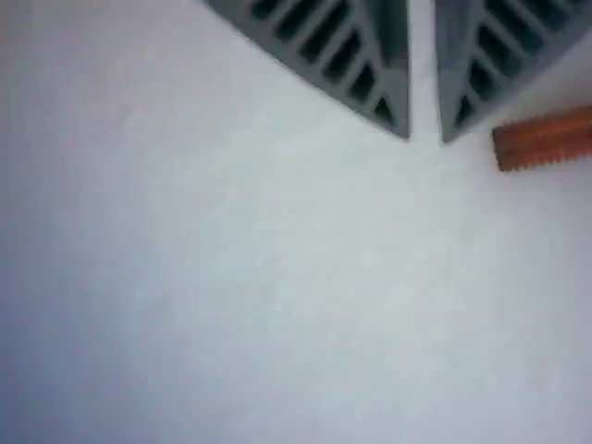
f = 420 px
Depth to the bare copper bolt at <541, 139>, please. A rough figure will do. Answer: Around 19cm
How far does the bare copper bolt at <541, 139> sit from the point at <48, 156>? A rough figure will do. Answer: Around 24cm
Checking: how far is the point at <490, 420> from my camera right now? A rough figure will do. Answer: Around 15cm
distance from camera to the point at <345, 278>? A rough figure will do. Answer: Around 18cm
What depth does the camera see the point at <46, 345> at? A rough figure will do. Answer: Around 18cm
